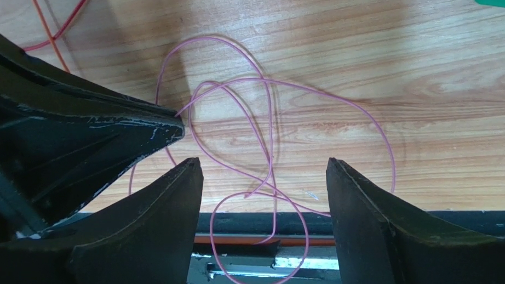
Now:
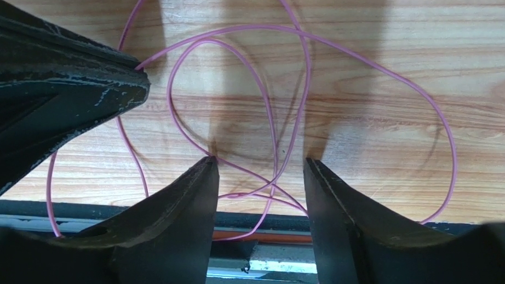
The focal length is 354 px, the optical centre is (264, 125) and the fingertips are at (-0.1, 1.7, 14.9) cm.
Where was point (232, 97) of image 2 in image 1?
[229, 119]
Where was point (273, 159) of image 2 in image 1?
[267, 164]
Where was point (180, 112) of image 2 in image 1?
[200, 134]
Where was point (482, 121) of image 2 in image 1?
[410, 115]
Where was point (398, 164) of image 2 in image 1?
[360, 159]
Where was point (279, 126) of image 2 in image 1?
[264, 137]
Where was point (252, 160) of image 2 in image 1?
[252, 165]
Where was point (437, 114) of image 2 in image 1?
[369, 114]
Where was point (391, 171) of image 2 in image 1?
[357, 165]
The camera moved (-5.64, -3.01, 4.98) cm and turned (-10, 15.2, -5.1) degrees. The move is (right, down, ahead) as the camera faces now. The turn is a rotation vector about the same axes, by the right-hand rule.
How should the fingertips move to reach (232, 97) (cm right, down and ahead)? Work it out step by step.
Same point in image 1: (229, 119)
Lens distortion: small
Corrected for the turn = (229, 119) rotated by (10, -15.2, 5.1) degrees = (131, 46)
Parallax in x = 131 - 232 = -101 px
Pixels from centre = 131 - 264 = -133 px
Depth = (focal length * move right - pixels from centre * move ahead) / parallax = (354 * (-5.64) - (-133) * 4.98) / (-101) = (-1996.56 - (-662.34)) / (-101) = -1334.22 / (-101) = 13.2 cm
Right of the camera = (x - centre x) * depth / focal length = (232 - 264) * 13.2 / 354 = -1.2 cm
Down from the camera = (y - centre y) * depth / focal length = (97 - 125) * 13.2 / 354 = -1.0 cm
From the fingertips = (right, down, depth) - fingertips = (-1.2, -1.0, 13.2) - (-0.1, 1.7, 14.9) = (-1.1, -2.7, -1.7) cm
Between the fingers? no
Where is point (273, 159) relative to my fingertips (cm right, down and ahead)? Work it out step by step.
Same point in image 1: (267, 164)
Lens distortion: small
Corrected for the turn = (267, 164) rotated by (10, -15.2, 5.1) degrees = (170, 98)
Parallax in x = 170 - 273 = -103 px
Pixels from centre = 170 - 264 = -94 px
Depth = (focal length * move right - pixels from centre * move ahead) / parallax = (354 * (-5.64) - (-94) * 4.98) / (-103) = (-1996.56 - (-468.12)) / (-103) = -1528.44 / (-103) = 14.8 cm
Right of the camera = (x - centre x) * depth / focal length = (273 - 264) * 14.8 / 354 = 0.4 cm
Down from the camera = (y - centre y) * depth / focal length = (159 - 125) * 14.8 / 354 = 1.4 cm
From the fingertips = (right, down, depth) - fingertips = (0.4, 1.4, 14.8) - (-0.1, 1.7, 14.9) = (0.5, -0.3, -0.1) cm
Between the fingers? yes
